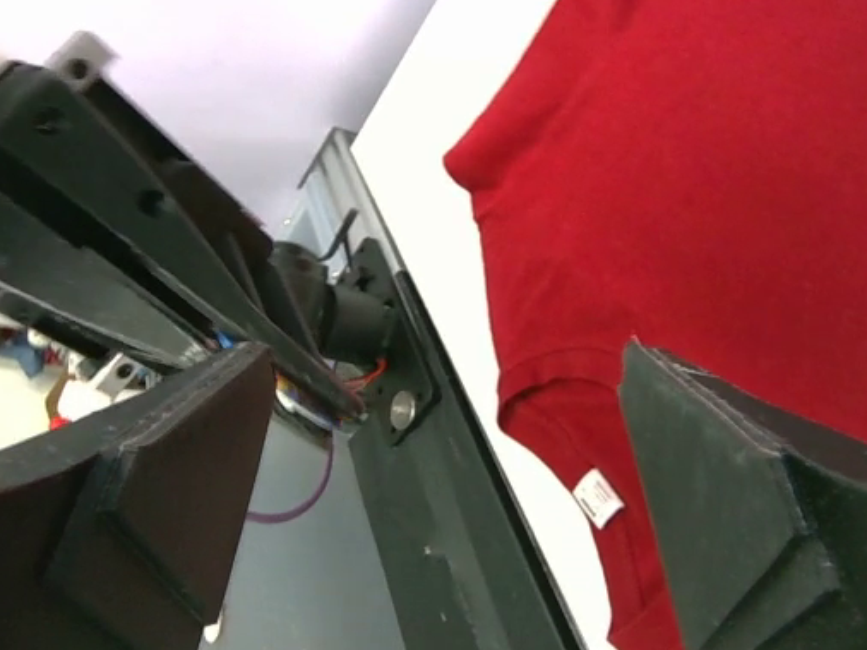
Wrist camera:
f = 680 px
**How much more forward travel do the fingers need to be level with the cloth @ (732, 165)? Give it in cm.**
That'd be 18.9 centimetres.

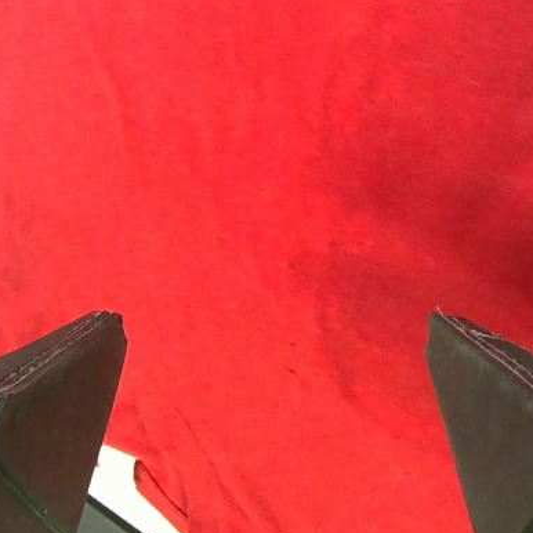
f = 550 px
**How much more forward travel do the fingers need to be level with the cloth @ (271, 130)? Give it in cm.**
That'd be 8.1 centimetres.

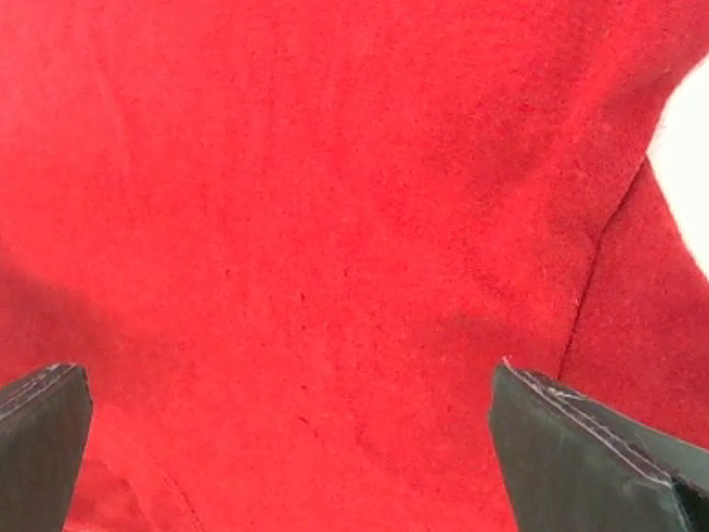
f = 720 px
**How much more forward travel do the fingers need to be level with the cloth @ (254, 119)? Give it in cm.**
That'd be 13.3 centimetres.

